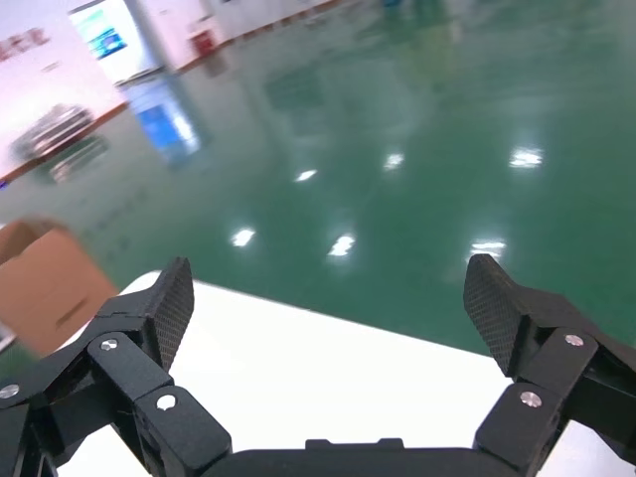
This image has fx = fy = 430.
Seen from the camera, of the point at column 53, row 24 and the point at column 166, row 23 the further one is the point at column 166, row 23.
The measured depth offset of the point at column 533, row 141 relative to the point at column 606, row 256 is 0.59 metres.
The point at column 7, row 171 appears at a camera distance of 4.74 metres.
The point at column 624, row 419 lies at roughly 0.09 metres from the camera.
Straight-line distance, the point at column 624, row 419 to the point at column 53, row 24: 6.05 metres.
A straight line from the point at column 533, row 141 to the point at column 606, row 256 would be 0.77 metres long.
